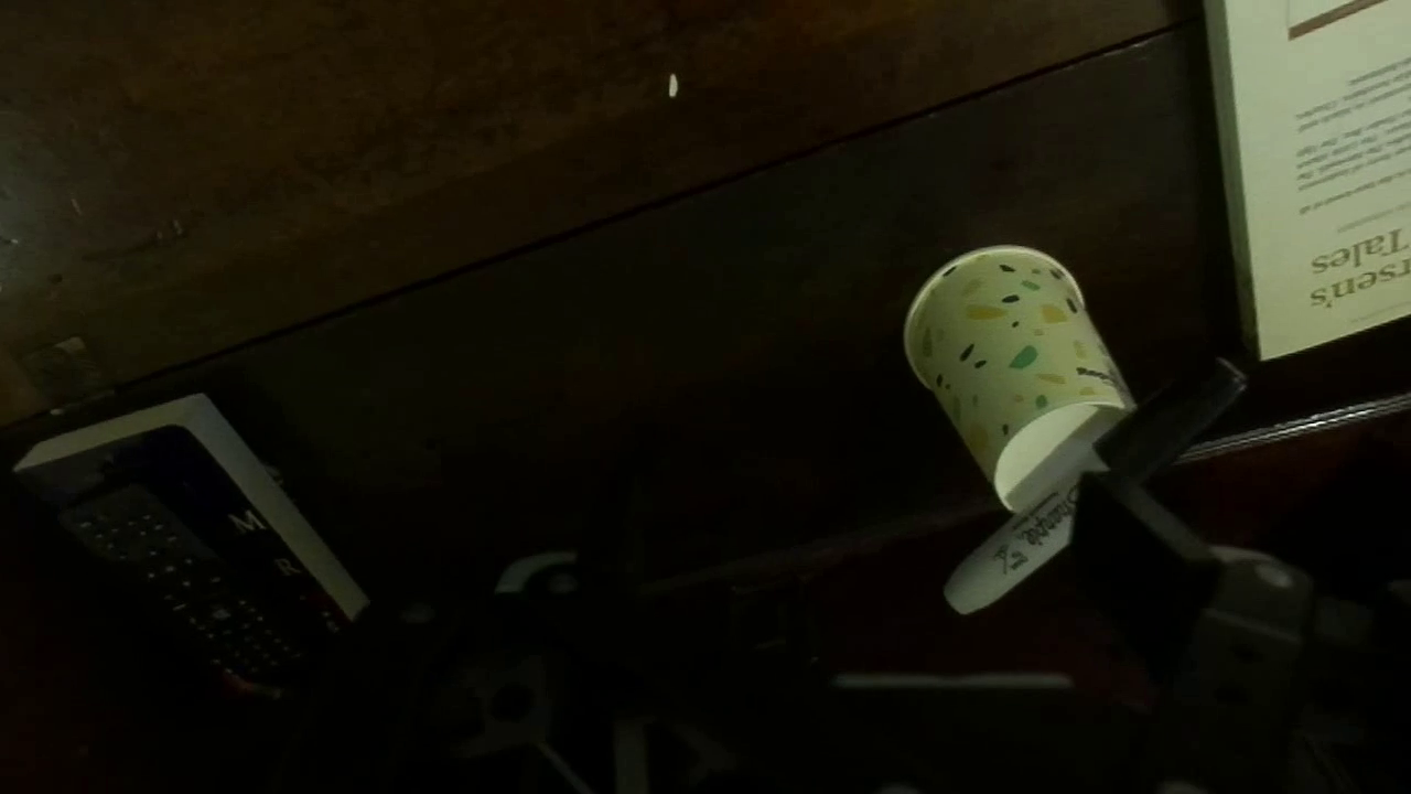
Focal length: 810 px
**To get the cup seen at (1006, 351) over to the white book seen at (1310, 56), would it have to go right or left in the image?**
right

**Ignoring horizontal offset, is the white book seen at (1310, 56) down or up from the cup seen at (1006, 351) in the frame?**
up

**Suppose the fingers open to 0.03 metres. Is the cup seen at (1006, 351) too wide to slip between them? Write 1 for yes and 0 for no.**
1

